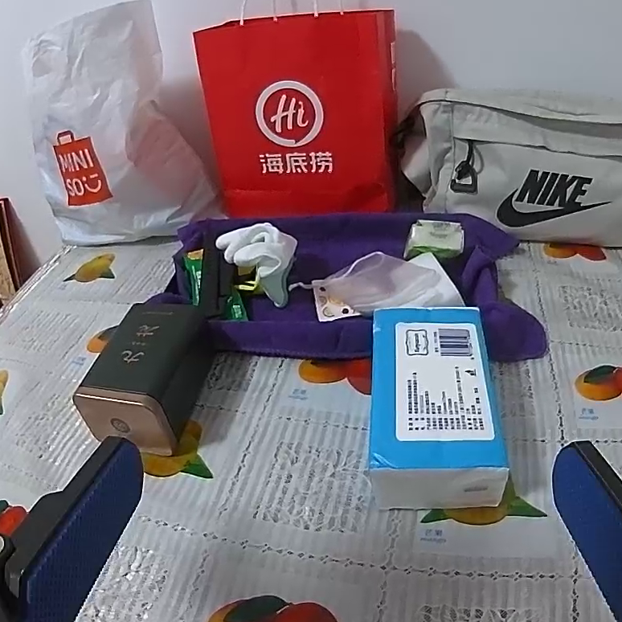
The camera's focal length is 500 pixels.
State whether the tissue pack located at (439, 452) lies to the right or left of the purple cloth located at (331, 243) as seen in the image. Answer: right
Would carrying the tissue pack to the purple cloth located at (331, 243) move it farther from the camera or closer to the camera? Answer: farther
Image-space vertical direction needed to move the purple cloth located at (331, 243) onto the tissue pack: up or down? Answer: down
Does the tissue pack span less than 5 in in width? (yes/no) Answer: yes
